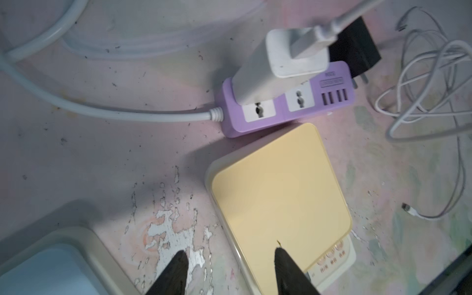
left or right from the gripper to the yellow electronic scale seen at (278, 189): right
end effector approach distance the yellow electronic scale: 0.067 meters
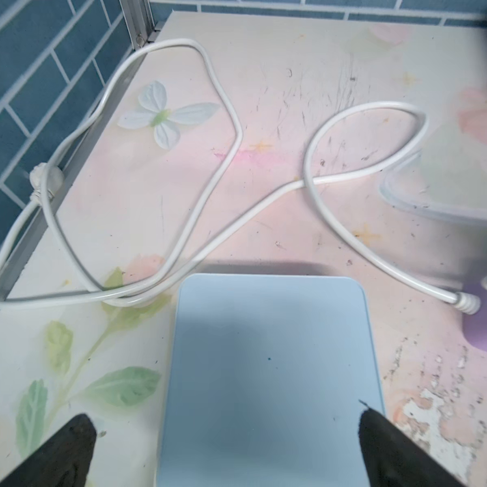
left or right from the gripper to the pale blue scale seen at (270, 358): right
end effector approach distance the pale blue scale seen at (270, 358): 0.061 meters
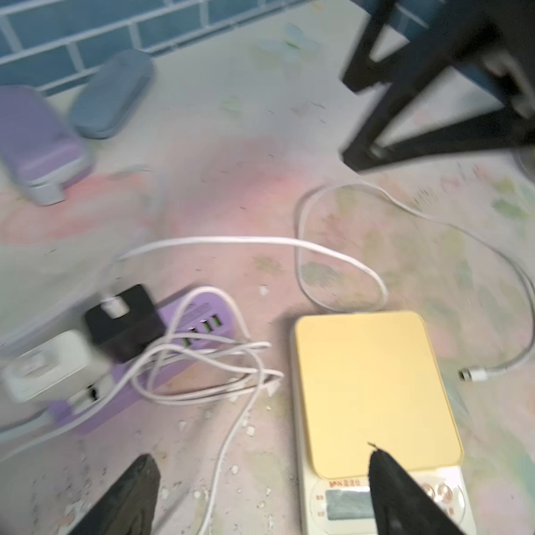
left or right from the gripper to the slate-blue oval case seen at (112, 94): left
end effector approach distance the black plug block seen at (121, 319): 0.114 meters
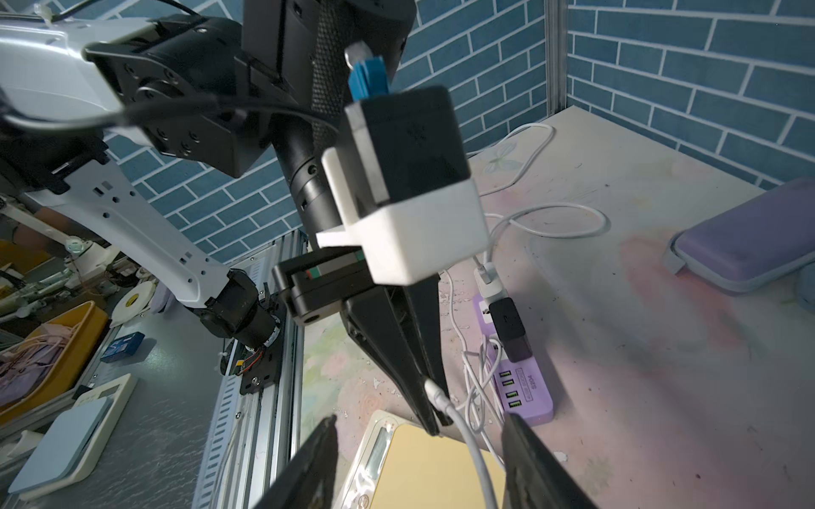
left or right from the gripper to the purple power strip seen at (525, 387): right
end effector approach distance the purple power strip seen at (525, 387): 0.159 meters
